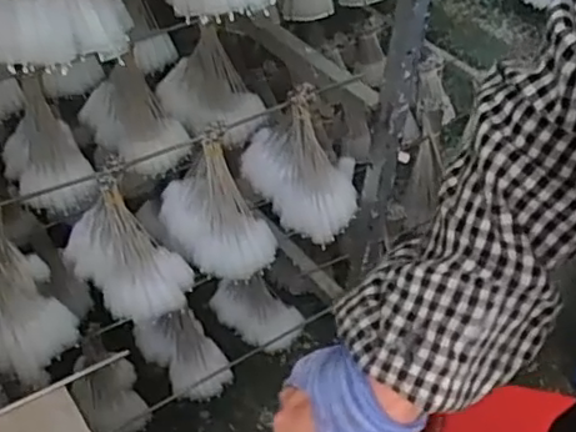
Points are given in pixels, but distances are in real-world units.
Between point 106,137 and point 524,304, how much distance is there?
812 mm

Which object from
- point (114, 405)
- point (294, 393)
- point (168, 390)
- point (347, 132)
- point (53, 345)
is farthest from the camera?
point (347, 132)

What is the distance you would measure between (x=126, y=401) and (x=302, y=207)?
1.474 ft

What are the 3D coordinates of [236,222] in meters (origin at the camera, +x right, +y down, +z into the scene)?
(-0.068, 0.009, 0.983)

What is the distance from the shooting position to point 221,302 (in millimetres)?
1369

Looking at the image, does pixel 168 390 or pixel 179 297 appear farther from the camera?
pixel 168 390

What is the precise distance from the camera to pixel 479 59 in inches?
93.74

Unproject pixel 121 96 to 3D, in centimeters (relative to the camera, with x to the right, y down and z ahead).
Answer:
(-24.5, -17.6, 108.9)

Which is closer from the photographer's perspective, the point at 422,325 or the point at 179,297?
the point at 422,325

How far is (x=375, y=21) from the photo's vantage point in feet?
6.190

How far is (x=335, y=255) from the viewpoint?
50.81 inches

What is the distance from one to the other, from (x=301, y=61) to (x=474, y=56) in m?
1.477

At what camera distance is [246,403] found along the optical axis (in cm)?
143.0

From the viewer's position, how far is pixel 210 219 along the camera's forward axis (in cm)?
98.8

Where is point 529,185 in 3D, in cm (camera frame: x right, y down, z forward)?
(13.0, -1.7, 40.3)

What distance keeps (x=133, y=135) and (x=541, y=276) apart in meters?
0.784

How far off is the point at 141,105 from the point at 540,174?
2.519 feet

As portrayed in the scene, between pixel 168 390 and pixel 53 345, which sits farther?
pixel 168 390

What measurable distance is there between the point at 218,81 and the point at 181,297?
405 millimetres

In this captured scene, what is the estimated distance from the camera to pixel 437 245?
440 millimetres

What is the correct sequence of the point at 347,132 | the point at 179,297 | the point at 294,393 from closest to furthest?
the point at 294,393 → the point at 179,297 → the point at 347,132

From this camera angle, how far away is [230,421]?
55.04 inches

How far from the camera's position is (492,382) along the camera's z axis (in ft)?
1.464
